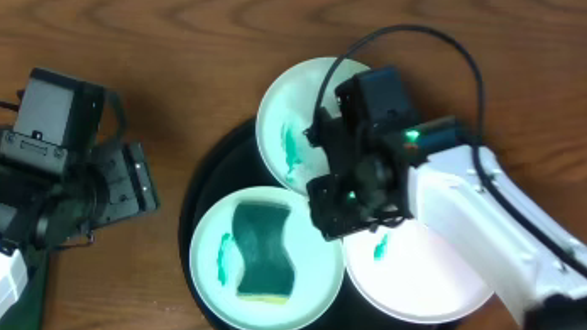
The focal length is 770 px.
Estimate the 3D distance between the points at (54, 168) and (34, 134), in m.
0.028
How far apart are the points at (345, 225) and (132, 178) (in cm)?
25.6
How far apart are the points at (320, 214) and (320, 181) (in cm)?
3.4
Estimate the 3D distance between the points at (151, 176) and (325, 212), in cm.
21.3
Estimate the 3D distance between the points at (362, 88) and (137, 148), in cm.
21.1
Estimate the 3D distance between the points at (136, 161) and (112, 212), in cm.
5.3
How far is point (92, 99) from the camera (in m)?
0.568
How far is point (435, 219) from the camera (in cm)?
60.5
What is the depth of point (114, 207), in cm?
67.1
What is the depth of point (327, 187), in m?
0.806
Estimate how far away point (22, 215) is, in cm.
49.3
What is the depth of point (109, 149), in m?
0.667
